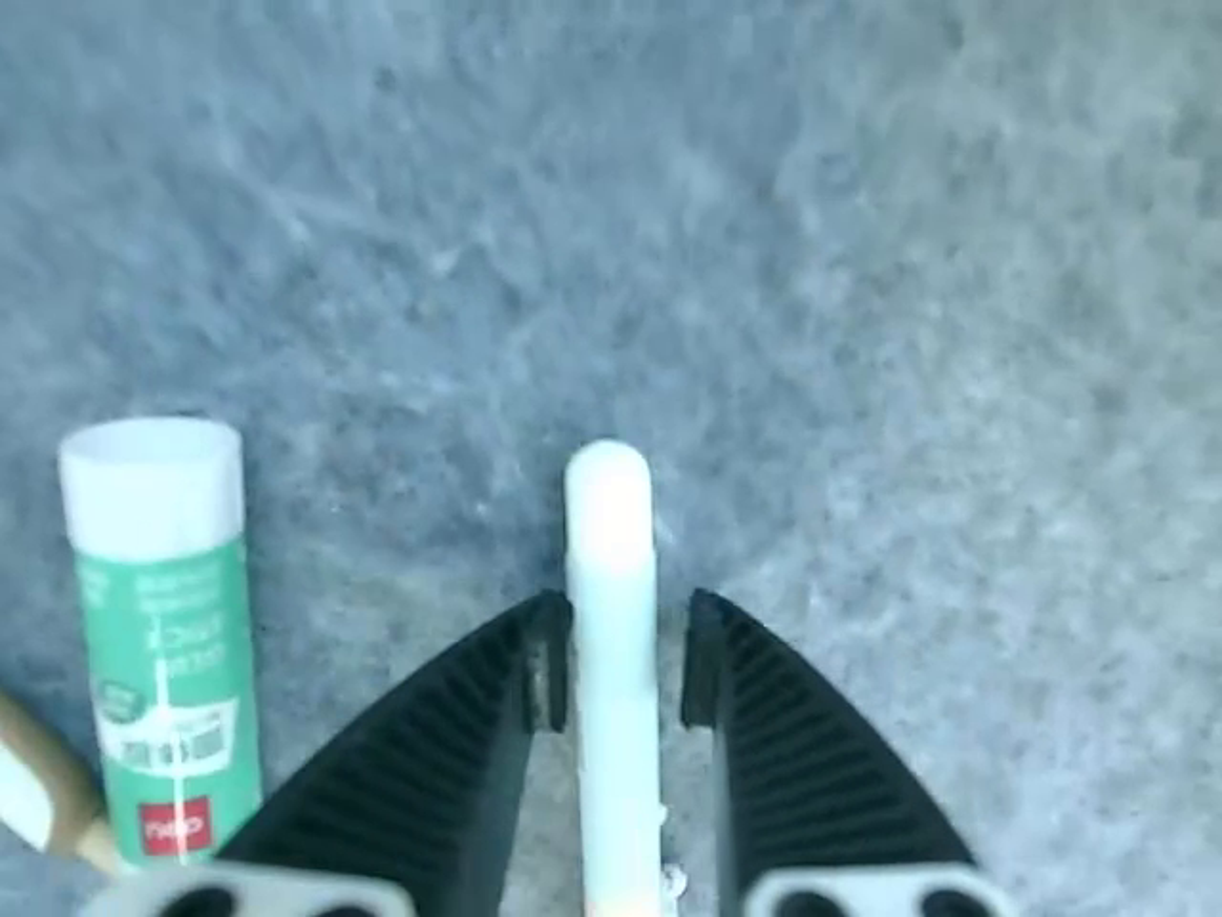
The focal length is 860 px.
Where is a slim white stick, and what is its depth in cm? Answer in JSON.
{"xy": [613, 528], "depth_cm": 11.3}
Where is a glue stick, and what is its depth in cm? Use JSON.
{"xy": [163, 612], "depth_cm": 10.7}
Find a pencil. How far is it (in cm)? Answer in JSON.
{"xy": [41, 795], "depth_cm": 12.6}
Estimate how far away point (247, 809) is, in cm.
12.3
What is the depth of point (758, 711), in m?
0.100
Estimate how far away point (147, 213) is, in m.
0.108
